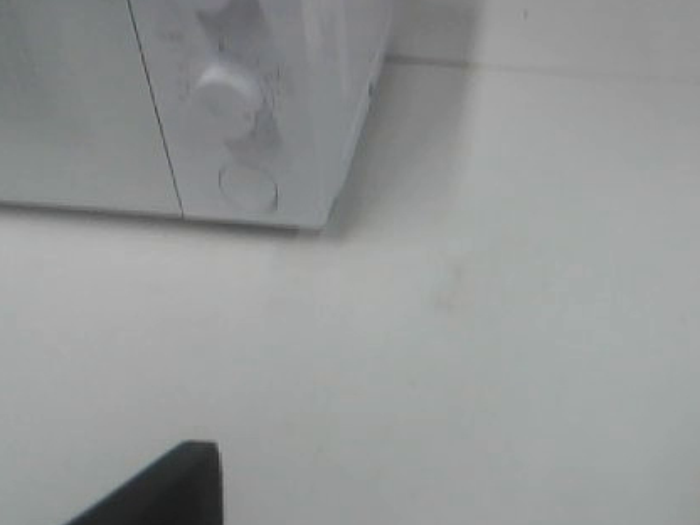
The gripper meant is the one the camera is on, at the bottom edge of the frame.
Give the sideways, vertical and forward/back distances from the fingertips to the power knob at (x=226, y=103). -> Approximately 0.129 metres left, 0.001 metres up and 0.371 metres forward.
